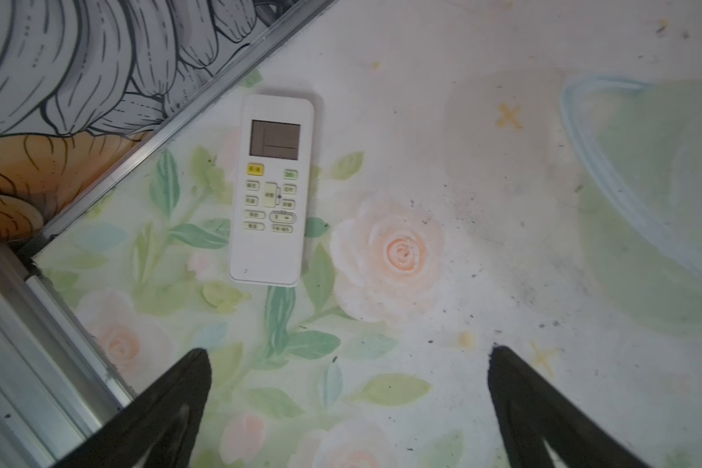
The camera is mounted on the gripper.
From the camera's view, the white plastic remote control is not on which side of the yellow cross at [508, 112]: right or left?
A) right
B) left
A
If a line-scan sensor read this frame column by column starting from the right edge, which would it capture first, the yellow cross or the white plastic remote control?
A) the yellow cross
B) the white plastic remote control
A
